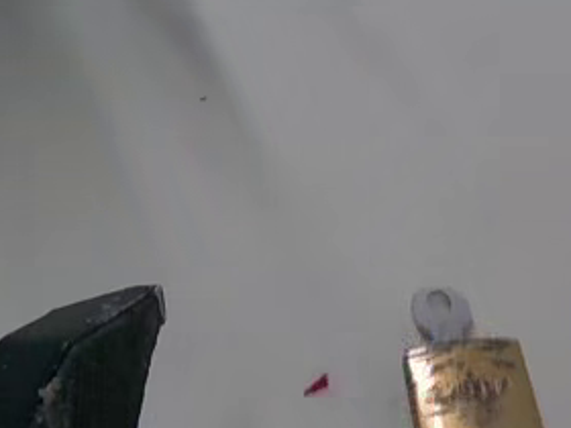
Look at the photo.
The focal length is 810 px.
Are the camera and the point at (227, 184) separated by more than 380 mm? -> nope
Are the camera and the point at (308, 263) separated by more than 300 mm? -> nope
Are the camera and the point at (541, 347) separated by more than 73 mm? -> yep
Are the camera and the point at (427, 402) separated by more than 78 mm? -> yep
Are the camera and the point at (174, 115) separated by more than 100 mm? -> yep
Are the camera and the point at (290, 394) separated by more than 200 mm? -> nope
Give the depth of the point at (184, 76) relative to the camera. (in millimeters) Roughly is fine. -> around 217 mm
